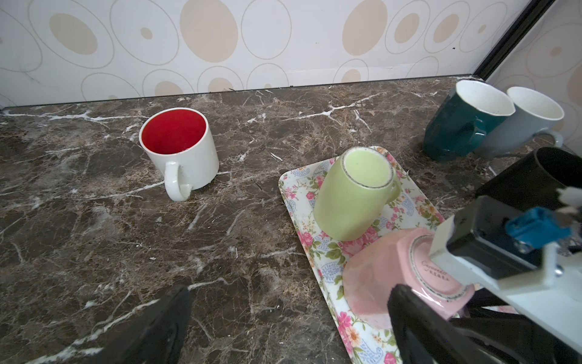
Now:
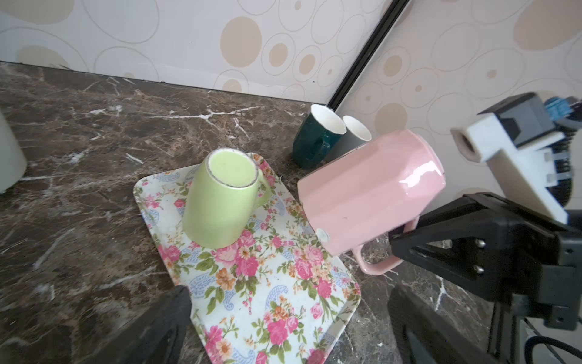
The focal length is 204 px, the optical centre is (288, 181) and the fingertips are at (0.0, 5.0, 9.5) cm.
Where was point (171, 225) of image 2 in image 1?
[304, 214]
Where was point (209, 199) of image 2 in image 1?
[342, 196]
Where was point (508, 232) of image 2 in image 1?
out of view
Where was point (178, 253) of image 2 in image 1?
[311, 240]
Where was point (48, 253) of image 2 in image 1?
[232, 225]
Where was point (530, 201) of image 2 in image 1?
out of view
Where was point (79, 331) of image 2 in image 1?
[251, 284]
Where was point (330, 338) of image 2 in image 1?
out of view
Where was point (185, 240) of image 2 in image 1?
[316, 228]
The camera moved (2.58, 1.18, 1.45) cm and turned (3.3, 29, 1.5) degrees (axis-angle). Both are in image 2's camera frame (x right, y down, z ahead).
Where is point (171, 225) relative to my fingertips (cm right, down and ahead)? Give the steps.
Same point in image 1: (304, 214)
Lens distortion: small
Corrected for the turn = (304, 214) rotated by (-3.3, -29, -1.5) degrees = (196, 231)
Parallax in x = 196 − 171 = 25 px
Pixels from centre = 196 − 288 = -92 px
Depth = (focal length × move right − pixels from centre × move ahead) ÷ parallax = (204 × 2.58 − (-92) × 1.45) ÷ 25 = (526.32 − (-133.4)) ÷ 25 = 659.72 ÷ 25 = 26.4 cm
Right of the camera ≈ -15.2 cm
Down from the camera ≈ 5.4 cm
Offset = (right, down, depth) − fingertips = (-15.2, 5.4, 26.4) − (0.0, 5.0, 9.5) = (-15.2, 0.4, 16.9) cm
Between the fingers? no
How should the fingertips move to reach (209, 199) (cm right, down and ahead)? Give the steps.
Same point in image 1: (342, 196)
Lens distortion: small
Corrected for the turn = (342, 196) rotated by (-3.3, -29, -1.5) degrees = (237, 208)
Parallax in x = 237 − 209 = 28 px
Pixels from centre = 237 − 288 = -51 px
Depth = (focal length × move right − pixels from centre × move ahead) ÷ parallax = (204 × 2.58 − (-51) × 1.45) ÷ 28 = (526.32 − (-73.95)) ÷ 28 = 600.27 ÷ 28 = 21.4 cm
Right of the camera = (x − centre x) × depth ÷ focal length = (209 − 288) × 21.4 ÷ 204 = -8.3 cm
Down from the camera = (y − centre y) × depth ÷ focal length = (199 − 181) × 21.4 ÷ 204 = 1.9 cm
Offset = (right, down, depth) − fingertips = (-8.3, 1.9, 21.4) − (0.0, 5.0, 9.5) = (-8.3, -3.1, 11.9) cm
Between the fingers? no
